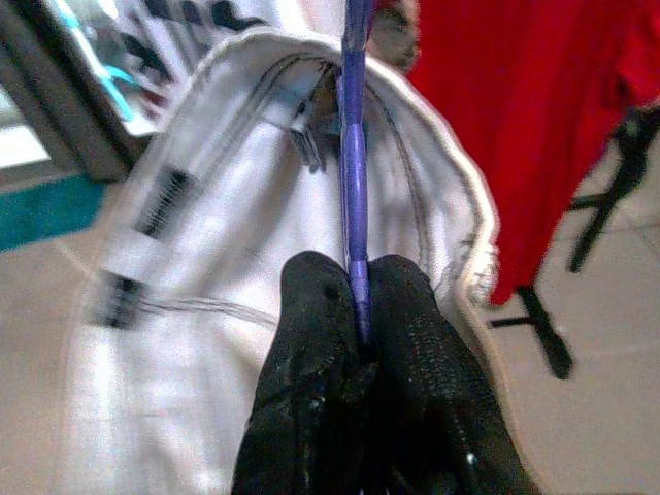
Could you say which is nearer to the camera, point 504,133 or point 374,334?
point 374,334

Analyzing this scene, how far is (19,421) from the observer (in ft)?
2.822

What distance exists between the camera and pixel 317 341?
0.063 metres

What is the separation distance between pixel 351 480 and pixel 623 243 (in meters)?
1.070

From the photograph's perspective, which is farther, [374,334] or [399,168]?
[399,168]

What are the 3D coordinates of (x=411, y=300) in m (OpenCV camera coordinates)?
(0.015, 0.010, 0.074)

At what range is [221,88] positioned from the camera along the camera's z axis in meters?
0.147

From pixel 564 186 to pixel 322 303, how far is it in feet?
1.707

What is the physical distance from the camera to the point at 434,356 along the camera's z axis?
61 millimetres

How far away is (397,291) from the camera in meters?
0.077

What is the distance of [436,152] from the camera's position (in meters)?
0.103

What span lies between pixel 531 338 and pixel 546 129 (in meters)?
0.485

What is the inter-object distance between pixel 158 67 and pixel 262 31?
0.519 m

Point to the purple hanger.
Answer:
(354, 155)

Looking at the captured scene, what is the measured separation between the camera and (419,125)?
4.07 inches

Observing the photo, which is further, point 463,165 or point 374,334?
point 463,165

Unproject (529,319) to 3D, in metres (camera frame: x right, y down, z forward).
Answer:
(0.389, 0.148, 0.810)

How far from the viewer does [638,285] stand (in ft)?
2.795
